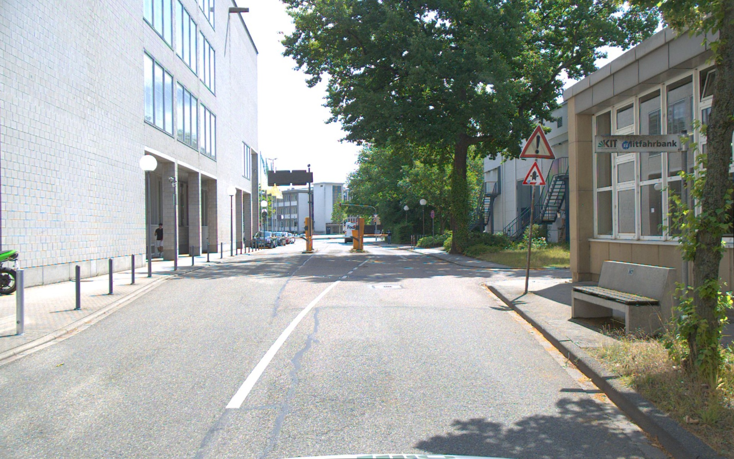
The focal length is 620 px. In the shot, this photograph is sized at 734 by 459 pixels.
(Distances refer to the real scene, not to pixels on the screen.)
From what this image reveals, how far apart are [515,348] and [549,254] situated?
69.7 ft

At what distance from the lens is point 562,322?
9306 mm

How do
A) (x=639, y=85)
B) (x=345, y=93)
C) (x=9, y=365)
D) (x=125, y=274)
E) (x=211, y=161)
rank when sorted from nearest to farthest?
(x=9, y=365), (x=639, y=85), (x=125, y=274), (x=345, y=93), (x=211, y=161)

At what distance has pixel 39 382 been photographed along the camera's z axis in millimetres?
6483

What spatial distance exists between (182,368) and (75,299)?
8557 mm

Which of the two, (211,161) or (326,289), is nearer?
(326,289)

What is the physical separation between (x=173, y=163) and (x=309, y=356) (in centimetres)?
2612

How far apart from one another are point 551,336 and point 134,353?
5584 mm

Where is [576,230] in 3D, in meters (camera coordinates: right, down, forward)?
(5.40, 0.11, 16.39)

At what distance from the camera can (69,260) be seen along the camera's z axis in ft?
61.6

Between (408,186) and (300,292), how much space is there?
5014 centimetres

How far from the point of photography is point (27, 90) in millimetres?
16448

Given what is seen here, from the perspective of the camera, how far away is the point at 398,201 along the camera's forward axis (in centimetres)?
7518

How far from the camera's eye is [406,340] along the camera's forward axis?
838 cm

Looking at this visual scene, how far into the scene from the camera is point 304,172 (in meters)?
43.7

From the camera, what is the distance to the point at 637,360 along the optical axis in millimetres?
6156

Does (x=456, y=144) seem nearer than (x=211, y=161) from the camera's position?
Yes

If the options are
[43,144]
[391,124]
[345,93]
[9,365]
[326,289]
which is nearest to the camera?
[9,365]

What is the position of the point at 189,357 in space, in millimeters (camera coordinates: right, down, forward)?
(-2225, 1516, 7458)

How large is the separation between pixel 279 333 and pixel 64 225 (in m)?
12.5

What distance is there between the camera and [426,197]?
5571 cm

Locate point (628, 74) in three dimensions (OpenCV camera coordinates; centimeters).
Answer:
(551, -310, 1329)

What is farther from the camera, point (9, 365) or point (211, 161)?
point (211, 161)
